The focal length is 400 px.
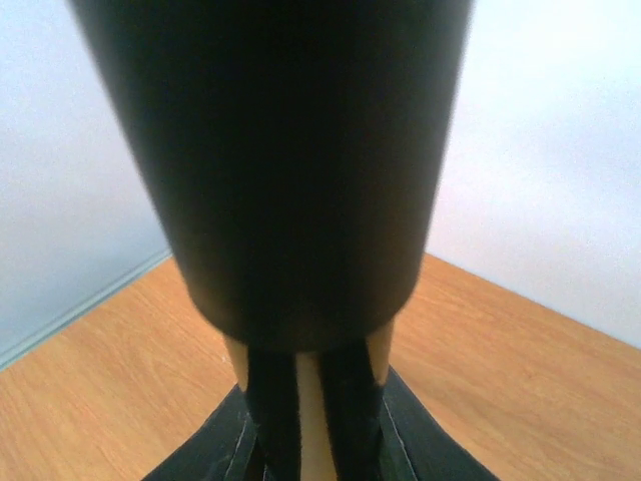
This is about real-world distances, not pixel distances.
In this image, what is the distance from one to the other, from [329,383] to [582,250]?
47.3 centimetres

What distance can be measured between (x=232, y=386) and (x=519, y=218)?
384 millimetres

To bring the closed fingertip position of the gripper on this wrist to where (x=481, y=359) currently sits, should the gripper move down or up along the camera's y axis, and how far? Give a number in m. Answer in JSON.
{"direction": "down", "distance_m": 0.106}

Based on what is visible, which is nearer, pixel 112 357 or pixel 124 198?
pixel 112 357

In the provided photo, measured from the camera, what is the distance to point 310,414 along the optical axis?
6.4 cm

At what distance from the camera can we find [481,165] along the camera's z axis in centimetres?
45.8

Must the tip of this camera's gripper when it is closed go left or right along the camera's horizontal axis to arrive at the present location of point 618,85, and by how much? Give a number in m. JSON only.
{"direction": "right", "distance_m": 0.258}

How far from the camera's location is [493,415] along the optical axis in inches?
15.86

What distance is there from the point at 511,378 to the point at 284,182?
0.471m

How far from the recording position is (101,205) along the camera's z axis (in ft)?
1.829

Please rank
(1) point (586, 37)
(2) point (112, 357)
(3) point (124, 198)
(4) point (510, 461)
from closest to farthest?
(1) point (586, 37)
(4) point (510, 461)
(2) point (112, 357)
(3) point (124, 198)

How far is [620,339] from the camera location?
1.518 ft

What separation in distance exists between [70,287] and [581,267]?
0.671 m

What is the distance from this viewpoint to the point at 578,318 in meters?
0.484

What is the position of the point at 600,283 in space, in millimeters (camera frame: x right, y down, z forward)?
(320, 51, 441)

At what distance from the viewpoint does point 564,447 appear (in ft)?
1.237

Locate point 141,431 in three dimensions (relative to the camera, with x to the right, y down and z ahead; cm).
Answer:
(-18.4, 20.2, 40.6)

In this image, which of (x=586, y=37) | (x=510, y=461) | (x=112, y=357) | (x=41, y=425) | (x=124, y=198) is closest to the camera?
(x=586, y=37)

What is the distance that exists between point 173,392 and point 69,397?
0.118m

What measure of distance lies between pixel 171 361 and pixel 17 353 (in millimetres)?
212

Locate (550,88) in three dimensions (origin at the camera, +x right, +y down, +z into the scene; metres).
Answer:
(0.220, -0.141, 0.369)

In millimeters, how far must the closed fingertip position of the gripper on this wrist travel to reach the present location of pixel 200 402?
385

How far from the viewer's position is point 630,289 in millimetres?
423

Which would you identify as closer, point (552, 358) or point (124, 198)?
point (552, 358)

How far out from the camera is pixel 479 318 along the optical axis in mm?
493

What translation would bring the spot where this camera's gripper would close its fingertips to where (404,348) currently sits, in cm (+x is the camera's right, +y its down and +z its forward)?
(10.2, 9.7, 37.2)

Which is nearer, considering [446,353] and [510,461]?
[510,461]
